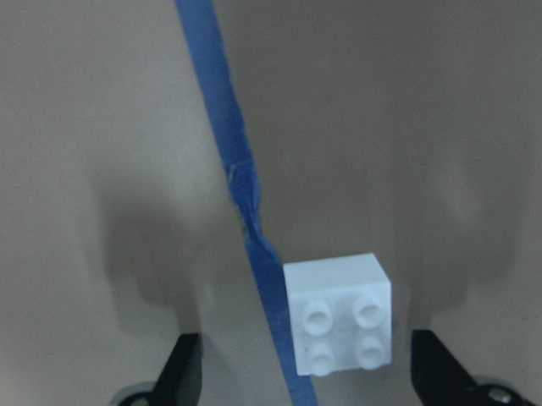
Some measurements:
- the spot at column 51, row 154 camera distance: 12.2 cm
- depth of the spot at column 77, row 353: 14.8 cm
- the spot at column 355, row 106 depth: 12.1 cm
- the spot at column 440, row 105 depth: 12.1 cm
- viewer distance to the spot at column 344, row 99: 12.0 cm
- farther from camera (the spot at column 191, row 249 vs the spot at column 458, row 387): the spot at column 191, row 249
